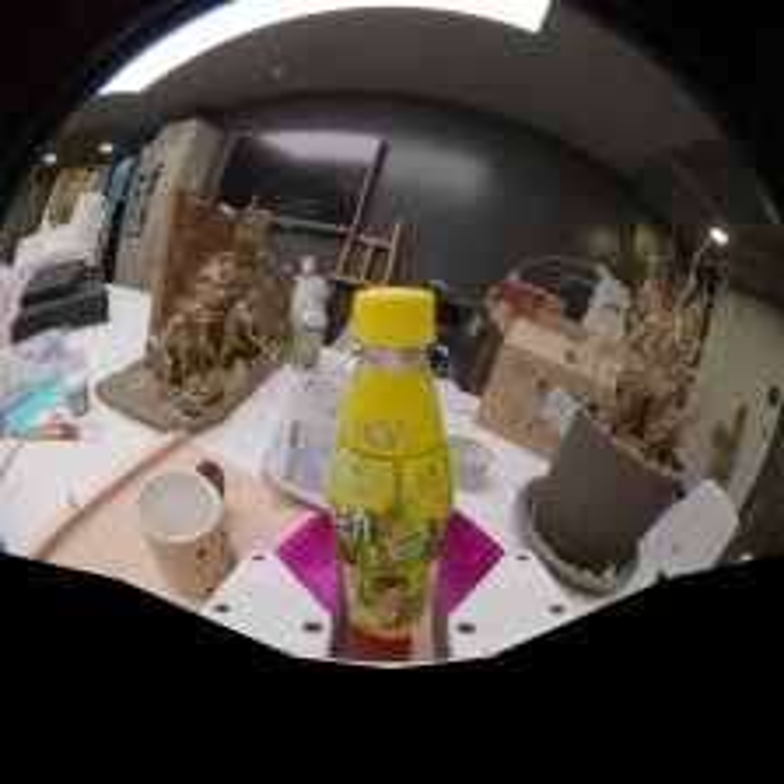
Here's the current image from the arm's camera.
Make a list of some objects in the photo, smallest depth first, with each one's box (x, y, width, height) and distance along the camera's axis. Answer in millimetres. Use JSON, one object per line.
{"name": "white cup", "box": [136, 472, 95, 126], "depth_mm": 225}
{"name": "gray plant pot", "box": [539, 406, 143, 164], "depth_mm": 299}
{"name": "small glass bowl", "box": [448, 438, 46, 52], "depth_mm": 523}
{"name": "bronze figurine sculpture", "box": [94, 192, 204, 238], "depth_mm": 529}
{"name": "cardboard box", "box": [472, 318, 144, 140], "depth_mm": 624}
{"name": "cardboard box", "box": [528, 308, 60, 35], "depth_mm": 751}
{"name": "black television", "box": [217, 133, 168, 101], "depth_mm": 1976}
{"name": "wooden easel", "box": [326, 220, 76, 92], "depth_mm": 2270}

